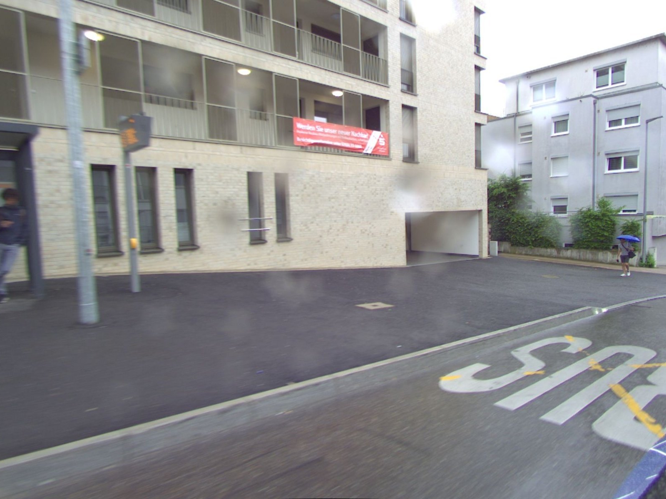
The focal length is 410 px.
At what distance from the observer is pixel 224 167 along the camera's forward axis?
12.1 meters

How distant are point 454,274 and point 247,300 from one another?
9.89 m

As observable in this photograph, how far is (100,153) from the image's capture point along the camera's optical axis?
32.4 ft

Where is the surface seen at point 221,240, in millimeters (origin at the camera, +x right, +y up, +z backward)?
(-3288, 259, -12118)

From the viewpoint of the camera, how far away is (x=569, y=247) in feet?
86.3

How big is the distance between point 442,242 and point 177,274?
57.8 feet

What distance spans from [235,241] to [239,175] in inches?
76.8

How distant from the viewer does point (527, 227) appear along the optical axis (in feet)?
92.6

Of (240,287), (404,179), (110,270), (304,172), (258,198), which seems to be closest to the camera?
(240,287)

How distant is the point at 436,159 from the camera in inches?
764

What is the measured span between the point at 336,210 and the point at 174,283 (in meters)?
7.43

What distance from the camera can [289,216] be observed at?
1387cm

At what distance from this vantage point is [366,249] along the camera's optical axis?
645 inches

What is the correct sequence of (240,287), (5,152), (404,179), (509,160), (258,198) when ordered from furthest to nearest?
(509,160)
(404,179)
(258,198)
(240,287)
(5,152)

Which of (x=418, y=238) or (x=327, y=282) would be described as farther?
(x=418, y=238)

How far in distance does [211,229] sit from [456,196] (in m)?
13.2

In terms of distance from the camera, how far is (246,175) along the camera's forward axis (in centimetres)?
1264

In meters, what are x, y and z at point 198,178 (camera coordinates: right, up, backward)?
(-3.77, 1.91, -11.56)

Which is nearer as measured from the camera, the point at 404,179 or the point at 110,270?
the point at 110,270

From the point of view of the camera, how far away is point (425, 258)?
22139 mm

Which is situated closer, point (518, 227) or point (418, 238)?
point (418, 238)

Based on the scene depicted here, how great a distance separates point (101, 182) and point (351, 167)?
8.32 m

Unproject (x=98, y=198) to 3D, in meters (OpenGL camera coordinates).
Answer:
(-6.61, 1.38, -11.60)
